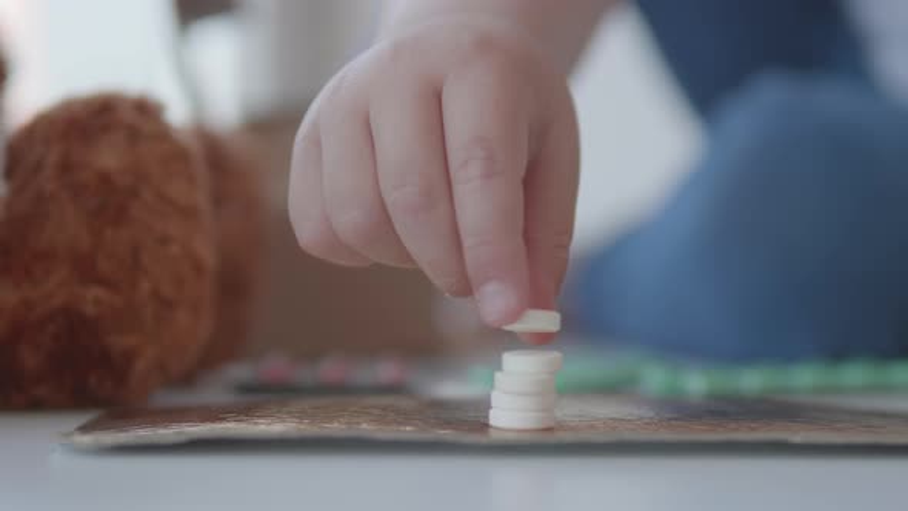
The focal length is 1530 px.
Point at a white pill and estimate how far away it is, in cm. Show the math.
Position in the image: (522, 419)
Opposite edges: (490, 419), (554, 420)
Apparent size = sqrt((554 - 490)^2 + (420 - 419)^2) = 64 px
Physical size ≈ 1.2 cm
Depth = focal length * physical size / apparent size = 1530 * 1.2 / 64 = 28.7 cm
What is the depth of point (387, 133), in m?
0.290
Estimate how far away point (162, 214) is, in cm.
35.2
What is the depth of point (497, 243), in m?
0.286
